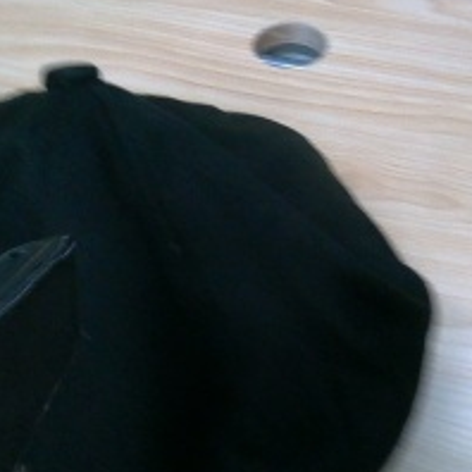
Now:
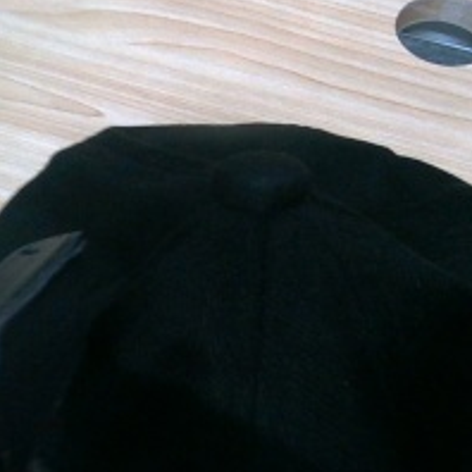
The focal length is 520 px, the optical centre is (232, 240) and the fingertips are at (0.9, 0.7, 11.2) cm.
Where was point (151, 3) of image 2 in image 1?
[77, 38]
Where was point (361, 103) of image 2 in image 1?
[222, 95]
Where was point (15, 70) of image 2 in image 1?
out of view
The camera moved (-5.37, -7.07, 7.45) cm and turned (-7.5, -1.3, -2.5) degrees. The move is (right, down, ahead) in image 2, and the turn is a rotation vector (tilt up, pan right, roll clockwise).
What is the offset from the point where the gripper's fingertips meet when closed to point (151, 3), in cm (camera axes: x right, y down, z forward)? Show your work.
Same point in image 1: (77, 38)
Lens distortion: small
Corrected for the turn = (77, 38) rotated by (7.5, 1.3, 2.5) degrees = (91, -50)
Shift in x = 91 - 151 = -60 px
Pixels from centre = 91 - 232 = -141 px
Depth = (focal length * move right - pixels from centre * move ahead) / shift = (520 * (-5.37) - (-141) * 7.45) / (-60) = (-2792.4 - (-1050.45)) / (-60) = -1741.95 / (-60) = 29.0 cm
Right of the camera = (x - centre x) * depth / focal length = (151 - 232) * 29.0 / 520 = -4.5 cm
Down from the camera = (y - centre y) * depth / focal length = (3 - 240) * 29.0 / 520 = -13.2 cm
Offset = (right, down, depth) - fingertips = (-4.5, -13.2, 29.0) - (0.9, 0.7, 11.2) = (-5.4, -13.9, 17.8) cm
Would closing now pinch that exact spot? no
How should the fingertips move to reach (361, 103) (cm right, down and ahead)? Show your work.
Same point in image 1: (222, 95)
Lens distortion: small
Corrected for the turn = (222, 95) rotated by (7.5, 1.3, 2.5) degrees = (242, 18)
Shift in x = 242 - 361 = -119 px
Pixels from centre = 242 - 232 = 10 px
Depth = (focal length * move right - pixels from centre * move ahead) / shift = (520 * (-5.37) - 10 * 7.45) / (-119) = (-2792.4 - 74.5) / (-119) = -2866.9 / (-119) = 24.1 cm
Right of the camera = (x - centre x) * depth / focal length = (361 - 232) * 24.1 / 520 = 6.0 cm
Down from the camera = (y - centre y) * depth / focal length = (103 - 240) * 24.1 / 520 = -6.3 cm
Offset = (right, down, depth) - fingertips = (6.0, -6.3, 24.1) - (0.9, 0.7, 11.2) = (5.1, -7.0, 12.9) cm
Would closing now pinch that exact spot? no
